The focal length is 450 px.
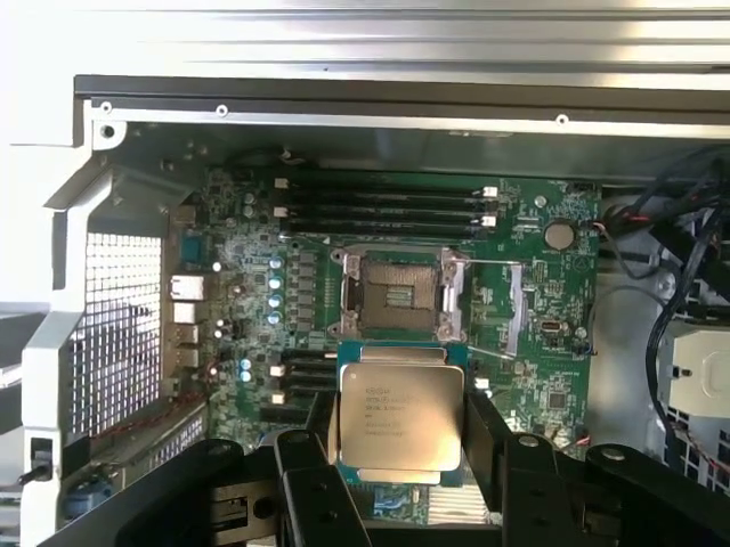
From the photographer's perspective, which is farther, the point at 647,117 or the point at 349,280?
the point at 349,280

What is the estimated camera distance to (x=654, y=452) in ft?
1.116

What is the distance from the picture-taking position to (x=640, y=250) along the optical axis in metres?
0.340

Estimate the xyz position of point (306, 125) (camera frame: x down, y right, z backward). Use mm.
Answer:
(-64, -24, -186)

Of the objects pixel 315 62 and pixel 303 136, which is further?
pixel 303 136

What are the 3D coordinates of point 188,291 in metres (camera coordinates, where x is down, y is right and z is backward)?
(0.009, -0.124, -0.317)

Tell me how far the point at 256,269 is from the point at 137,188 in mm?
121

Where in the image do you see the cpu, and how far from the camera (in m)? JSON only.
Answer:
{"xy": [400, 417], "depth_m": 0.139}

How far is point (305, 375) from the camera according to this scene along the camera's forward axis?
0.339 metres

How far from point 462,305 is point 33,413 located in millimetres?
257

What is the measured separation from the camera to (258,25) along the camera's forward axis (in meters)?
0.184

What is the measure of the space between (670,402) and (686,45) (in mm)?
185

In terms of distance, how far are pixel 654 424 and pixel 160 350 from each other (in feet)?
1.214

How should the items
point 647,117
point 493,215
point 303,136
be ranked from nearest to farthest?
point 647,117, point 303,136, point 493,215

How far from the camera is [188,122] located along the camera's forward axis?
189 millimetres

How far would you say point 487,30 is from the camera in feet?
0.596

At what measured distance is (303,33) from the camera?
0.602 ft

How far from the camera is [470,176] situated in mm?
330
